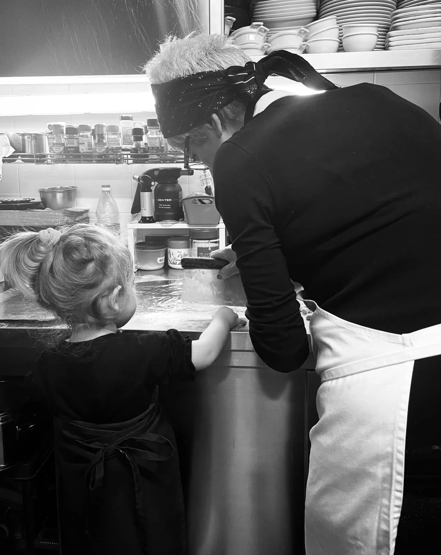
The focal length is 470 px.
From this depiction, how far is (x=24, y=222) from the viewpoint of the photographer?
66.9 inches

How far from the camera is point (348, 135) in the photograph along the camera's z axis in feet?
2.39

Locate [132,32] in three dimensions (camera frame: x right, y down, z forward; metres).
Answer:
(-0.27, -0.76, 1.46)

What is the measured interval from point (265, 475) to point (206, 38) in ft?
3.35

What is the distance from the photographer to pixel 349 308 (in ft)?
2.54

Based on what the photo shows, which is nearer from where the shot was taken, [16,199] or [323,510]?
[323,510]

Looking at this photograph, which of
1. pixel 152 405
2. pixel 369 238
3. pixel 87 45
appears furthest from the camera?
pixel 87 45

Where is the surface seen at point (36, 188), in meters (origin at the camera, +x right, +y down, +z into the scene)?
(-0.81, -0.39, 2.06)

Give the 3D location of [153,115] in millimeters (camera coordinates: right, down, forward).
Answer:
(-282, -678, 1959)

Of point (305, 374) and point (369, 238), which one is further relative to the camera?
point (305, 374)

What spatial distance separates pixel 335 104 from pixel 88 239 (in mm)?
543

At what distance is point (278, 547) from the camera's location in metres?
1.23

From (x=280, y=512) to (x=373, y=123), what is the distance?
98cm

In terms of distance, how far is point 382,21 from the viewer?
1.57 metres

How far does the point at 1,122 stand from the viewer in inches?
78.9

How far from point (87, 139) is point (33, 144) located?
23cm

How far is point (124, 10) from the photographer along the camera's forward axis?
1.45 metres

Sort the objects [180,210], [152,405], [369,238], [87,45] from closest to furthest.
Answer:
[369,238], [152,405], [87,45], [180,210]

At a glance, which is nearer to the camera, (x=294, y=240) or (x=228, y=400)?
(x=294, y=240)

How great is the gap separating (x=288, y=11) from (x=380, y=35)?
32 cm

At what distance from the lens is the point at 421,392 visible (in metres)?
0.75

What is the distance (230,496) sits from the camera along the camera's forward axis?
1.22m

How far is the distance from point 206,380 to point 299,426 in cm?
26
